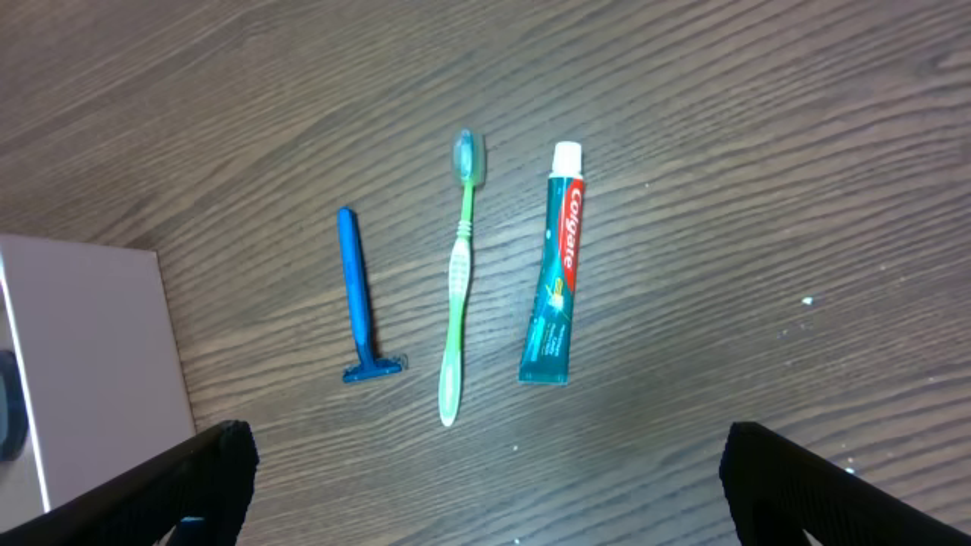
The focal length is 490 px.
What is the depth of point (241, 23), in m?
0.366
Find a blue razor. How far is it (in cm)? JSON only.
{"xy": [372, 369], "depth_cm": 31.9}
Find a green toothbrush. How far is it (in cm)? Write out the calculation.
Position in the image: (466, 150)
Endpoints: (453, 422), (470, 130)
Size in pixels = sqrt((470 - 453)**2 + (422 - 130)**2) = 292 px
Physical size ~ 18.5 cm
Distance from the camera = focal length * physical size / size in pixels = 490 * 18.5 / 292 = 31.0 cm
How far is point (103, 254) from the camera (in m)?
0.320
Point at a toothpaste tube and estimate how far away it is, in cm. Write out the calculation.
Position in the image: (543, 366)
Endpoints: (543, 382), (563, 143)
Size in pixels = sqrt((563 - 543)**2 + (382 - 143)**2) = 240 px
Physical size ~ 14.5 cm
Distance from the camera = focal length * physical size / size in pixels = 490 * 14.5 / 240 = 29.6 cm
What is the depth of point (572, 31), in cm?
32.0
